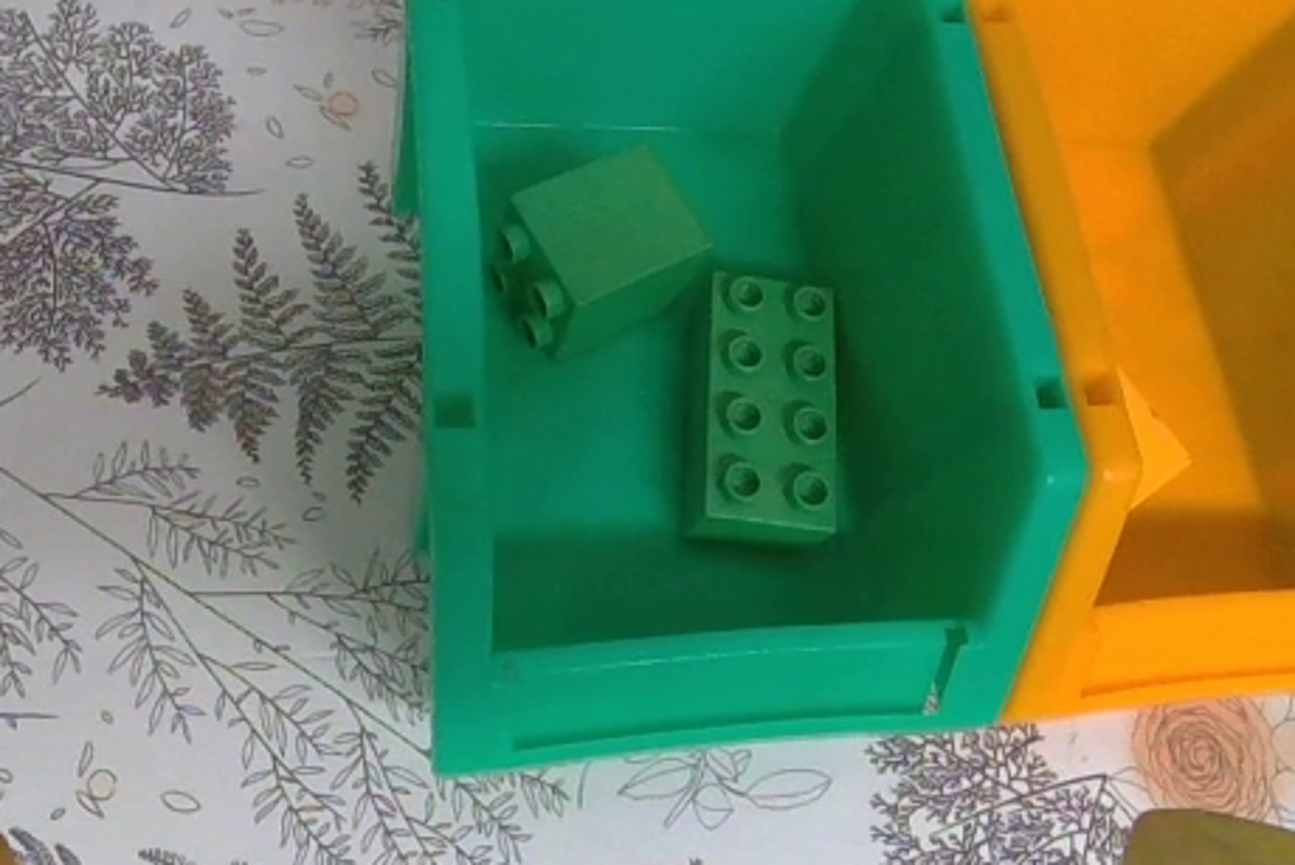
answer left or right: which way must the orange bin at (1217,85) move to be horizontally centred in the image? left
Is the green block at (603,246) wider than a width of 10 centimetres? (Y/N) N
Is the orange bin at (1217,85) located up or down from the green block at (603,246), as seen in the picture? up
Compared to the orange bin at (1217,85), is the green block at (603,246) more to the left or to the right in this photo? left
